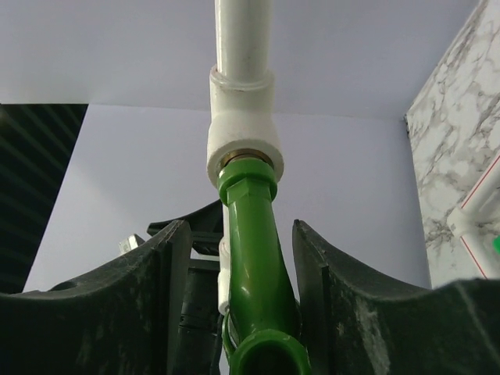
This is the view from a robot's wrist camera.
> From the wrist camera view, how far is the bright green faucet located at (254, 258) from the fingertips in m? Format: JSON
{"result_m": 0.03}
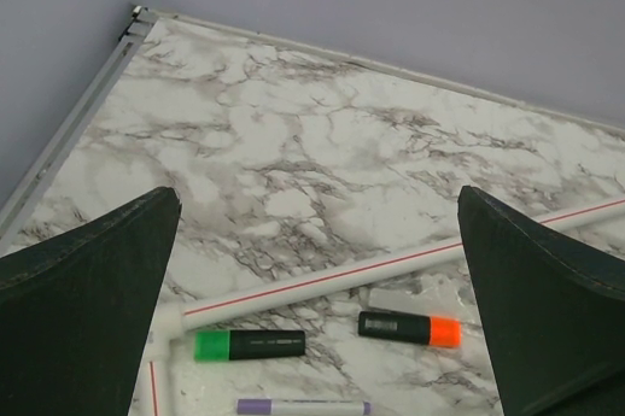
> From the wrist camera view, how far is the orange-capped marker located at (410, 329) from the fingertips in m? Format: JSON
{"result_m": 0.38}
